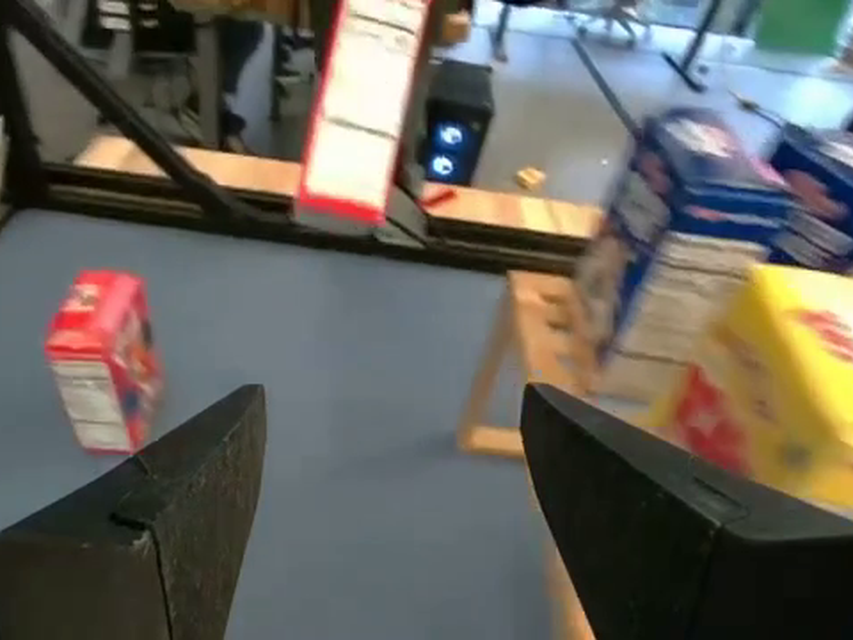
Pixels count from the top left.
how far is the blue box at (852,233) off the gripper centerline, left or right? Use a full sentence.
The side offset from the fingertips to the blue box at (852,233) works out to 19.4 cm to the right.

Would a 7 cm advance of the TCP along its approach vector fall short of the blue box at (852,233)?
yes

